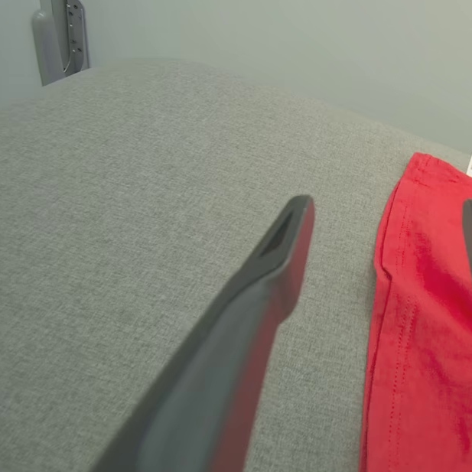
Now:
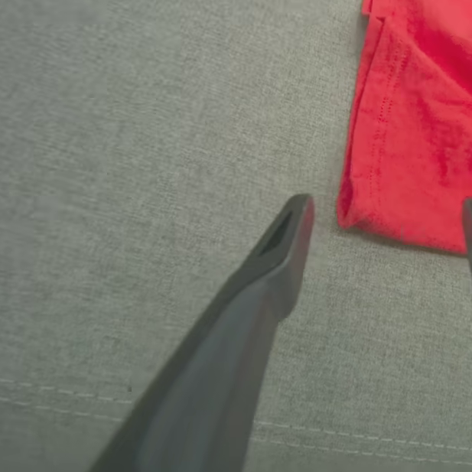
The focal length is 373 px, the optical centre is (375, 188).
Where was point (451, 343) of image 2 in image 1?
out of view
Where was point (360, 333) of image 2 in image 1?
out of view
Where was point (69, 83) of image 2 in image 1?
[104, 396]
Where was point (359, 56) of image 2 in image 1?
[372, 316]
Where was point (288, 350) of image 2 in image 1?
out of view
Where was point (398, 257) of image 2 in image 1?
out of view
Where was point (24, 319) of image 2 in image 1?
out of view
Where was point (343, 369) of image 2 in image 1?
out of view
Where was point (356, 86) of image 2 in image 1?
[371, 351]
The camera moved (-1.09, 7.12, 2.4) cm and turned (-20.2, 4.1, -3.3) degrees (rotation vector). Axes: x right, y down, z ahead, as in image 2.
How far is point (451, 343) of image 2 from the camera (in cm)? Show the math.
Match in image 1: out of view, so can't triangulate
Depth ≈ 17.6 cm
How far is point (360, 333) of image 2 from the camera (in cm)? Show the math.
Match in image 1: out of view, so can't triangulate
Depth ≈ 16.2 cm
